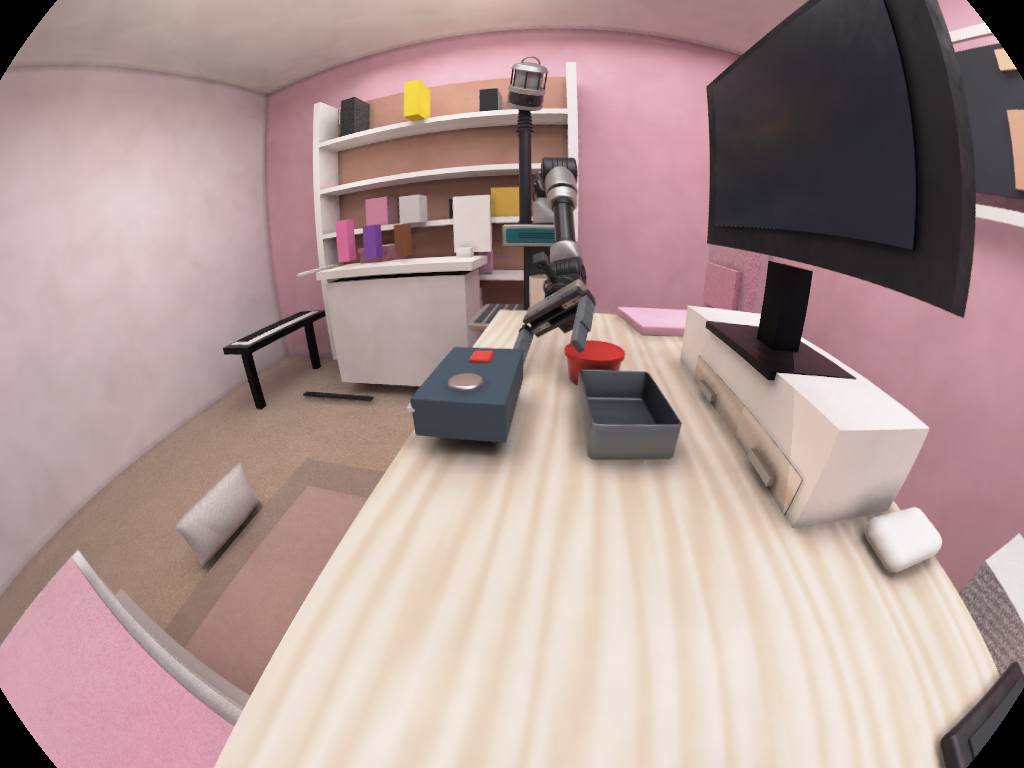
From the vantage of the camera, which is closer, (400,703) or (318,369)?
(400,703)

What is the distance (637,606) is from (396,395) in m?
2.32

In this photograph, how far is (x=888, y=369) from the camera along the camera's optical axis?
1.07m

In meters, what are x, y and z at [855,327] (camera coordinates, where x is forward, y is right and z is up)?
(1.327, 1.911, 0.314)

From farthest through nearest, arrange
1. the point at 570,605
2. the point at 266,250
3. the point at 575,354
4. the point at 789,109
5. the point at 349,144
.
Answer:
the point at 266,250 → the point at 349,144 → the point at 575,354 → the point at 789,109 → the point at 570,605

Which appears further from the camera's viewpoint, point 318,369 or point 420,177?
point 318,369

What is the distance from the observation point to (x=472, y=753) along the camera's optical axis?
0.13m

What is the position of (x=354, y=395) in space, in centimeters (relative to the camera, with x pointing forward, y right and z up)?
(230.8, -108.4, -7.9)

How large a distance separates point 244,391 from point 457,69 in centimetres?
308.5

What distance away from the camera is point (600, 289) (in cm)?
255.7

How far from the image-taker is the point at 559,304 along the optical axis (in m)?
0.62

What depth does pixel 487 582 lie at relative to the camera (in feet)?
0.85

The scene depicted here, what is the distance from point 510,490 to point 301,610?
236 millimetres

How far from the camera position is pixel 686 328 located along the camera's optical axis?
663 mm

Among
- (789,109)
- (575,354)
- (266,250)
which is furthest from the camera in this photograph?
(266,250)

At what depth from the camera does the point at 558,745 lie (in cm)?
13.5

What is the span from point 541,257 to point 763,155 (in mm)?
432

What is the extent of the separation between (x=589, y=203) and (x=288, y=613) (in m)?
2.82

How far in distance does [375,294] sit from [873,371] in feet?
9.47

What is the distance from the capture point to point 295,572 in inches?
39.63

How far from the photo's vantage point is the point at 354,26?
4.674ft

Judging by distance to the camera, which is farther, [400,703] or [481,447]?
[481,447]

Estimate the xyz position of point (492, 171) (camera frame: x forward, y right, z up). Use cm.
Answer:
(204.3, -12.6, 137.5)
